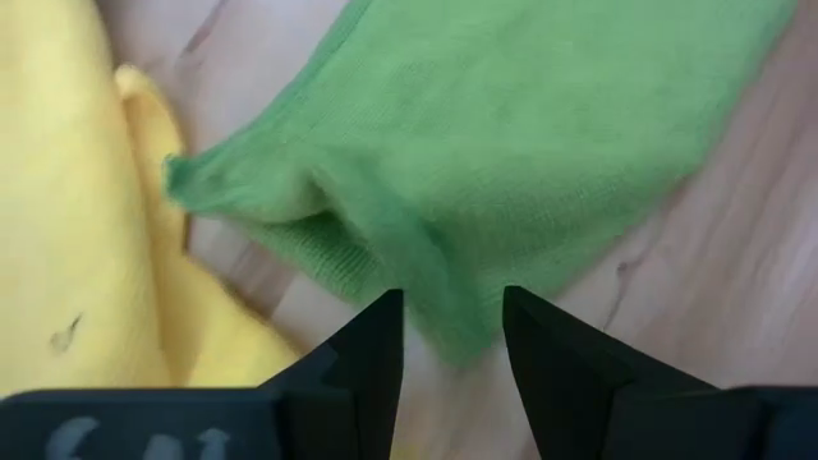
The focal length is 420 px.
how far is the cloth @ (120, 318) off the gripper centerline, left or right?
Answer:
left by 11.0 cm
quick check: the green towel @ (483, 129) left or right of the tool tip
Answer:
right
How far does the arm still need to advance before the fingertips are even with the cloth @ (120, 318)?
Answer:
approx. 2.5 cm
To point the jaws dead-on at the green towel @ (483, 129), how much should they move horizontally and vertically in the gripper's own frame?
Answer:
right by 1.4 cm / up by 4.1 cm
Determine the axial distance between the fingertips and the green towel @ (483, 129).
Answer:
approx. 5.0 cm
